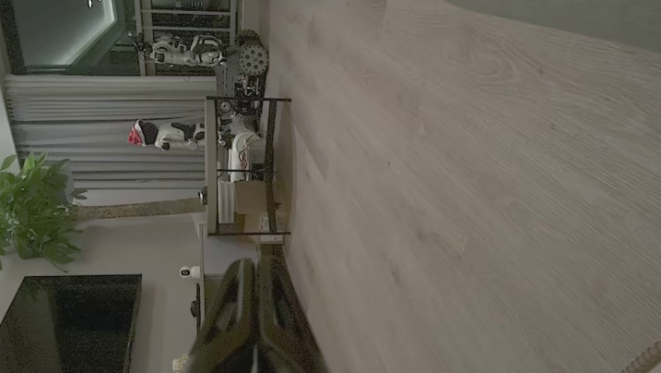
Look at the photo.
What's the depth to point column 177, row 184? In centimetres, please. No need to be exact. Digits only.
381

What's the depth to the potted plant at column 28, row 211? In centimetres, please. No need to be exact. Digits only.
288

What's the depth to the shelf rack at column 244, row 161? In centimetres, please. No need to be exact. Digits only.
304

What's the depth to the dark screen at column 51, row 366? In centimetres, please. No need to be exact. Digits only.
206

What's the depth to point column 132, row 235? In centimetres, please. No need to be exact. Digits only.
308

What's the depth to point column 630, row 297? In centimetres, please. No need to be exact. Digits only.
59

